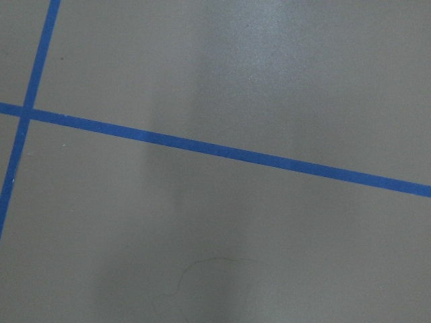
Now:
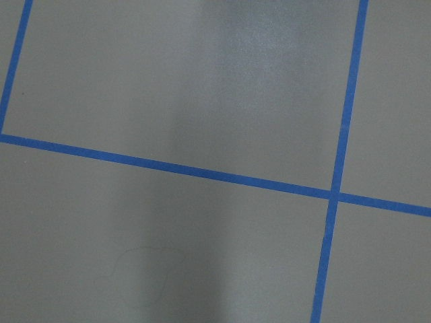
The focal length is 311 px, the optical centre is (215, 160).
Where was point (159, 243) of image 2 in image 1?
[235, 253]
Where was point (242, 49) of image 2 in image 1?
[343, 11]
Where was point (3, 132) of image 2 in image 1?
[35, 106]
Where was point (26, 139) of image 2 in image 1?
[65, 117]
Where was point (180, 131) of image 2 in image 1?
[264, 111]
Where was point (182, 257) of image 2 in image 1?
[265, 271]
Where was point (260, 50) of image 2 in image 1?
[366, 13]
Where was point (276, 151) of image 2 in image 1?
[385, 139]
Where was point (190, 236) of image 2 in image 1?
[275, 245]
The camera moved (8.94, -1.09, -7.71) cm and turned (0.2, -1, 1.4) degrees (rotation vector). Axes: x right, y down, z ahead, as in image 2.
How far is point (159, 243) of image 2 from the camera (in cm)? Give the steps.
Same point in image 1: (235, 253)
Lens distortion: small
Without the rotation = (235, 253) rotated by (-0.2, 1, -1.4) degrees = (243, 254)
Shift in x = 243 - 159 = 84 px
Pixels from centre = 243 - 215 = 28 px
Depth = (focal length * move right - pixels from centre * move ahead) / shift = (311 * 8.94 - 28 * (-7.71)) / 84 = (2780.34 - (-215.88)) / 84 = 2996.22 / 84 = 35.7 cm
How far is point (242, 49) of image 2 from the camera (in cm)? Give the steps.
Same point in image 1: (343, 11)
Lens distortion: small
Without the rotation = (343, 11) rotated by (-0.2, 1, -1.4) degrees = (345, 8)
Shift in x = 345 - 242 = 103 px
Pixels from centre = 345 - 215 = 130 px
Depth = (focal length * move right - pixels from centre * move ahead) / shift = (311 * 8.94 - 130 * (-7.71)) / 103 = (2780.34 - (-1002.3)) / 103 = 3782.64 / 103 = 36.7 cm
